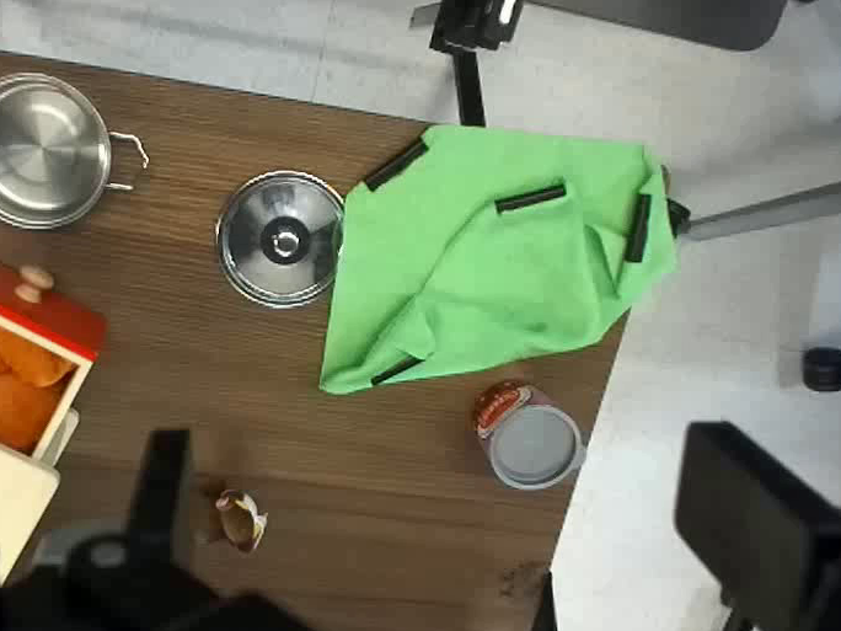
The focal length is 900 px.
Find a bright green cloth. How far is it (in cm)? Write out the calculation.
Location: (476, 289)
Opposite edges: (337, 269), (667, 210)
Apparent size = √((667 - 337)² + (269 - 210)²) = 335 px
Real size ≈ 22.6 cm
Distance = focal length · real size / apparent size = 900 · 22.6 / 335 = 60.7 cm
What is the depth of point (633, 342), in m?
1.414
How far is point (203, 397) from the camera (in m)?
0.681
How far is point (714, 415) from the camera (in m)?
1.465
